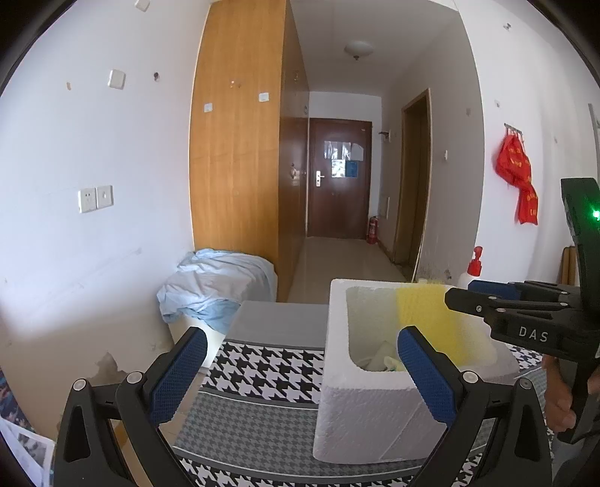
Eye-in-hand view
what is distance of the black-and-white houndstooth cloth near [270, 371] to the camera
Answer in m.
0.338 meters
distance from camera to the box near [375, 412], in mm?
137 millimeters
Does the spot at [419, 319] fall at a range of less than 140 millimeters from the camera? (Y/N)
N
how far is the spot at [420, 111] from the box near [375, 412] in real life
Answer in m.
2.802 meters
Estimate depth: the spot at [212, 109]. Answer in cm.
112.1 centimeters
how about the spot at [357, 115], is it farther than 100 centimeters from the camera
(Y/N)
Y
